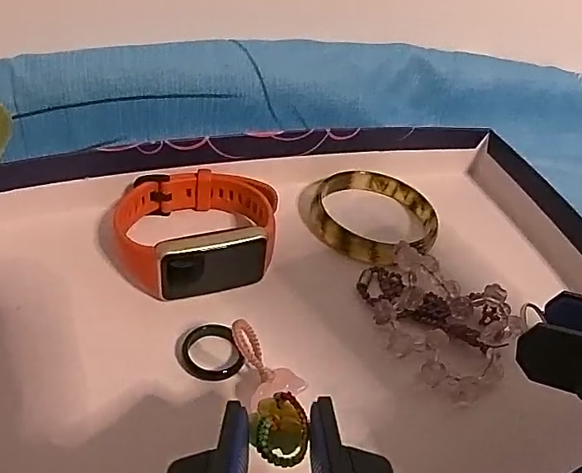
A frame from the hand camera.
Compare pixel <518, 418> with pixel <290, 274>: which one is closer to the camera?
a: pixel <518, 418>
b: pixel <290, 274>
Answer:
a
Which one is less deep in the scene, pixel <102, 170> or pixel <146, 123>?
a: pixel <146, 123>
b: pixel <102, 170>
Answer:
b
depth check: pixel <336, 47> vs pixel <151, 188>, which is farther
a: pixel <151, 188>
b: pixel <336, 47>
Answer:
b
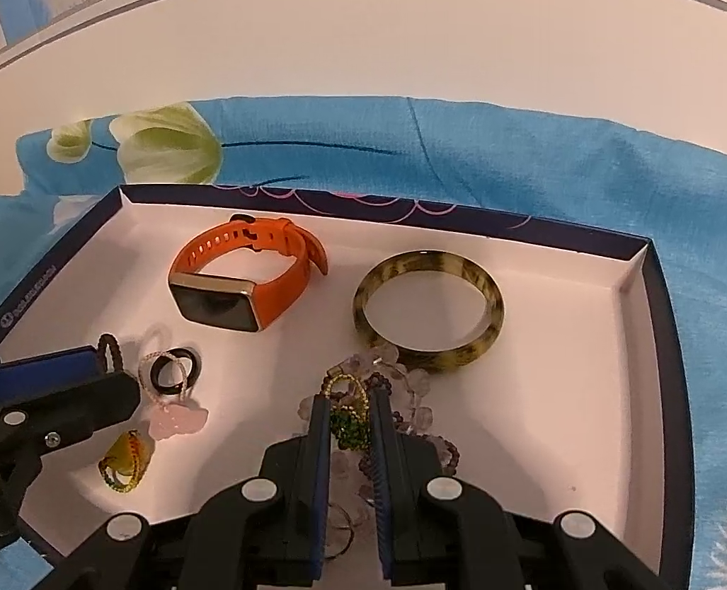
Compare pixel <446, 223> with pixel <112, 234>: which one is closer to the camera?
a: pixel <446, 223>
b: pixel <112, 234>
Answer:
a
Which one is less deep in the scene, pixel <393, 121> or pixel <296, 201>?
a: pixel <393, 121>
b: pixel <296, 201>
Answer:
b
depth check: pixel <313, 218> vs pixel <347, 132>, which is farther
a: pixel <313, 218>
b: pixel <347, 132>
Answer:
b
